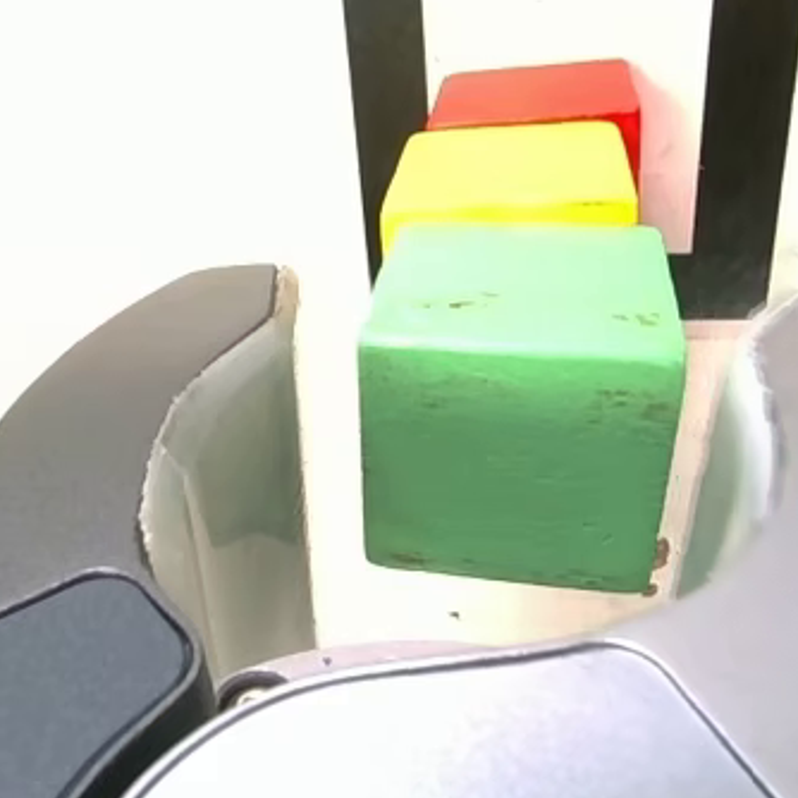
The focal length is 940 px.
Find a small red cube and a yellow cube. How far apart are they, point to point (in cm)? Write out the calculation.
Small red cube: pixel (576, 91), depth ≈ 19.0 cm
Yellow cube: pixel (502, 175), depth ≈ 15.7 cm
Offset across the image ≈ 3.3 cm
Depth offset = 19.0 - 15.7 = 3.3 cm
Total distance = sqrt(offset across the image^2 + depth offset^2) = sqrt(3.3^2 + 3.3^2) = 4.7 cm
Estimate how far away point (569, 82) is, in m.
0.196
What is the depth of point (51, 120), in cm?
24.7
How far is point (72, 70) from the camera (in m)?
0.239
